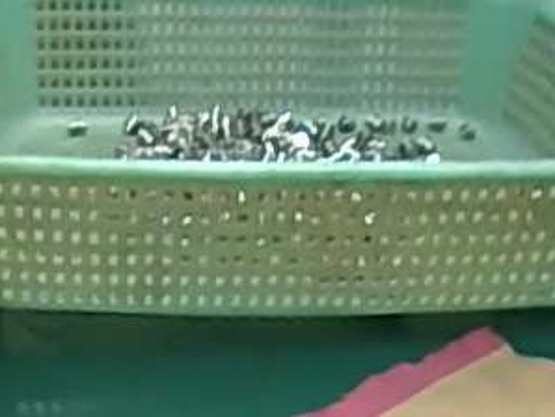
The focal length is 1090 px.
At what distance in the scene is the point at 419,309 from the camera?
0.40 metres

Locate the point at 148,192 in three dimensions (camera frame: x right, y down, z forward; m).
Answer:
(-0.041, -0.005, 0.347)

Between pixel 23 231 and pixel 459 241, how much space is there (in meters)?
0.15

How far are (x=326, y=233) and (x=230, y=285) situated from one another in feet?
0.13

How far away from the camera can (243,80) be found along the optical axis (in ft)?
1.76

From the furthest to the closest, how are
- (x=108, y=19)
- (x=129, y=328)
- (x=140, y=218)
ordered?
(x=108, y=19) → (x=129, y=328) → (x=140, y=218)

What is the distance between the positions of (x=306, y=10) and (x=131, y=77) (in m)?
0.09

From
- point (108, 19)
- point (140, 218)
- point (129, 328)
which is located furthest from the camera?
point (108, 19)

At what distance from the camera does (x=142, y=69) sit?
21.10 inches

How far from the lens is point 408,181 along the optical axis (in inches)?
13.78

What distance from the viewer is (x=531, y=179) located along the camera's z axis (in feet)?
1.16

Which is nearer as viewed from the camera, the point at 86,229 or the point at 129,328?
the point at 86,229

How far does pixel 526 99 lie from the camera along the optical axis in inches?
21.06

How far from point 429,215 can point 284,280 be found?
5.4 centimetres

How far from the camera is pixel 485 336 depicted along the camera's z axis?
0.39 metres

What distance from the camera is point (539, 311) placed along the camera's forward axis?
417 mm

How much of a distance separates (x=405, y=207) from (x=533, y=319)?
8.9 centimetres

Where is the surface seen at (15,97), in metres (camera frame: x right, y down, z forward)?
(-0.125, -0.053, 0.522)

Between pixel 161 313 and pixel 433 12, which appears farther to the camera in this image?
pixel 433 12

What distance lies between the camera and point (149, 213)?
0.35 m

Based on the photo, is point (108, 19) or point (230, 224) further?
point (108, 19)

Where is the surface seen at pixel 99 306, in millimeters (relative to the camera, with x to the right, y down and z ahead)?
(-63, 35, 382)

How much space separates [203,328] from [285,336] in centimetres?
3.0
